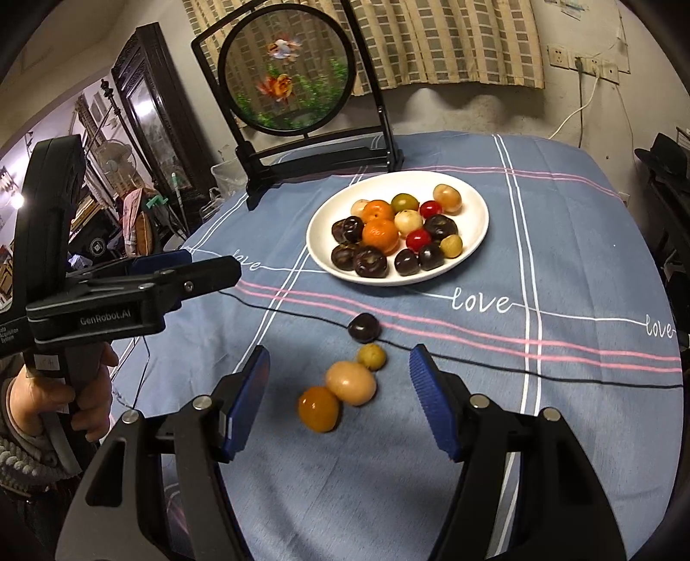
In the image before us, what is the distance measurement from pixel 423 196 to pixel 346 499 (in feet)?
1.35

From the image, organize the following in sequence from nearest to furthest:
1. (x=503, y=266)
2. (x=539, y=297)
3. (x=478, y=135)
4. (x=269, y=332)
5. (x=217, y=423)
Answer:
(x=217, y=423) → (x=539, y=297) → (x=503, y=266) → (x=269, y=332) → (x=478, y=135)

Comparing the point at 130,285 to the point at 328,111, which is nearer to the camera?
the point at 130,285

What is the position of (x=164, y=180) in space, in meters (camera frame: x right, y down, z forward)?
(-1.321, -0.752, 1.539)

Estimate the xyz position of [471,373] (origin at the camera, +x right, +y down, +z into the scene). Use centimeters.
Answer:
(11.7, 8.3, 21.0)

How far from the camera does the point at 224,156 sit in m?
1.49

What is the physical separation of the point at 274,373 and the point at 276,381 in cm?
1.2

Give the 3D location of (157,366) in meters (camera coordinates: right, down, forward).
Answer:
(-0.295, 0.135, 0.333)

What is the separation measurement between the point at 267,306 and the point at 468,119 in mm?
1053

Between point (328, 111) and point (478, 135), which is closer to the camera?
point (328, 111)

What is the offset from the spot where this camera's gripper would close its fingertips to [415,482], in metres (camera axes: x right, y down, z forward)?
(0.058, 0.124, 0.033)

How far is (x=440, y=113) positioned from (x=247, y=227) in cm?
90.8

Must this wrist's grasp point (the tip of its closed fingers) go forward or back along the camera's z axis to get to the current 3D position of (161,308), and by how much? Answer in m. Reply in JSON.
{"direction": "back", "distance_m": 0.031}

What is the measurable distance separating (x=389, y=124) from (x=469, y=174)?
17.2cm

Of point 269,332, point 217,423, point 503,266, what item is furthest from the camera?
point 269,332

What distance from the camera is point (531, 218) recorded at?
29.2cm

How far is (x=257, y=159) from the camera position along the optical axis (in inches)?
22.52

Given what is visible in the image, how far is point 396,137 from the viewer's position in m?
0.62

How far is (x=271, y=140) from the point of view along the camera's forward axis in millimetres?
1275

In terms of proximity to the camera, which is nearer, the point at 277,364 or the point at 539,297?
the point at 539,297

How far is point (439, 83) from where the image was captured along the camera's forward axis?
0.71m

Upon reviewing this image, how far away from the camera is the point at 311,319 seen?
0.32 m

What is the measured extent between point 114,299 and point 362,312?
25.2cm

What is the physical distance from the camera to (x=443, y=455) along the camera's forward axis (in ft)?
0.56

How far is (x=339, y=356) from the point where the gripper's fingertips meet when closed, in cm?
14.9

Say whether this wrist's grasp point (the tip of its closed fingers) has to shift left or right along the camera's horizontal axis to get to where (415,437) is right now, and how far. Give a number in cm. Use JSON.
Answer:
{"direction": "right", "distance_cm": 6.1}

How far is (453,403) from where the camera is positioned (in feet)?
0.26
